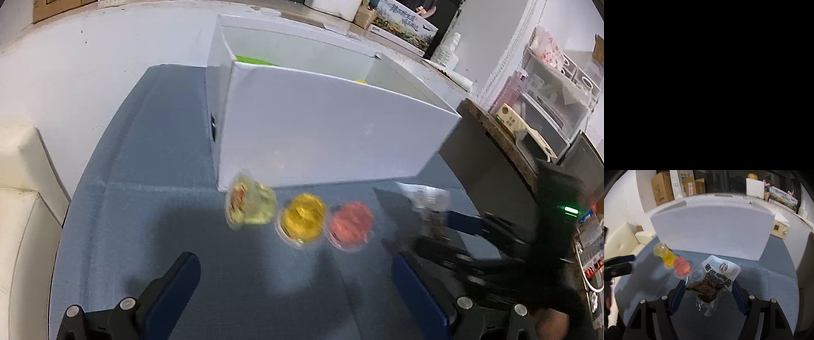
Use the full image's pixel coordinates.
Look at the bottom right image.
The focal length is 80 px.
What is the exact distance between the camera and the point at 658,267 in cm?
18.5

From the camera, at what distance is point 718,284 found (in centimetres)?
11.0

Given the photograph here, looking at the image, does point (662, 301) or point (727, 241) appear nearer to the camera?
point (662, 301)

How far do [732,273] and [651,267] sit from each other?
0.684 ft

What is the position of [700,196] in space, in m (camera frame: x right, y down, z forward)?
(-0.038, -0.337, 0.324)

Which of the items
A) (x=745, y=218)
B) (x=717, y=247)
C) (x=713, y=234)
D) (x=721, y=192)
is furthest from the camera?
(x=721, y=192)

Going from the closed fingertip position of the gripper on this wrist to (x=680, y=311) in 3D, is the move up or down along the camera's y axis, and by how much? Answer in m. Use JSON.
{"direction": "down", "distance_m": 0.053}

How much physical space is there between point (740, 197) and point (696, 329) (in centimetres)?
46.4

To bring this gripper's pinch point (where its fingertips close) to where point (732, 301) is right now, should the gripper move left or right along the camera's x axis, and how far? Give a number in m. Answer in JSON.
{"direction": "right", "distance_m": 0.041}

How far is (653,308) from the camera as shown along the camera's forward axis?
55 mm

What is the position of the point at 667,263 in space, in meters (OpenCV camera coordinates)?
(-0.098, 0.007, 0.177)

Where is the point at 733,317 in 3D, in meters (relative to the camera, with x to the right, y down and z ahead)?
(0.042, 0.093, 0.100)

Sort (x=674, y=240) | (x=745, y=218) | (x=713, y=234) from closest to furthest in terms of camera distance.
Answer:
(x=745, y=218) → (x=713, y=234) → (x=674, y=240)

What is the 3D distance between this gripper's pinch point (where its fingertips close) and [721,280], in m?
0.026

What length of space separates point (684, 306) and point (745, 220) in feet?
0.585

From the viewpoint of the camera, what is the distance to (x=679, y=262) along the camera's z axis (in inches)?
6.22

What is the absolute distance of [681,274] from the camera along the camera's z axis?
164 mm

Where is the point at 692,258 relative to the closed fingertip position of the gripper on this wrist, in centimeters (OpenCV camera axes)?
(-3.8, -4.0, 6.5)

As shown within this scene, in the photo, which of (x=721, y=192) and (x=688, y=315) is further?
(x=721, y=192)

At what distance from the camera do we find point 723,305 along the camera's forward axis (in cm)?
11.8

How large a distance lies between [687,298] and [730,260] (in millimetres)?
122

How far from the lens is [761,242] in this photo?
0.417ft

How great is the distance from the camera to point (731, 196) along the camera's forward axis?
274 mm

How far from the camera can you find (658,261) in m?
0.200

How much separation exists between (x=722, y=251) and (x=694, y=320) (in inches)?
5.90

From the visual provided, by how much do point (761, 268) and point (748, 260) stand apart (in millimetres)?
38

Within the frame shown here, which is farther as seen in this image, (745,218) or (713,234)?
(713,234)
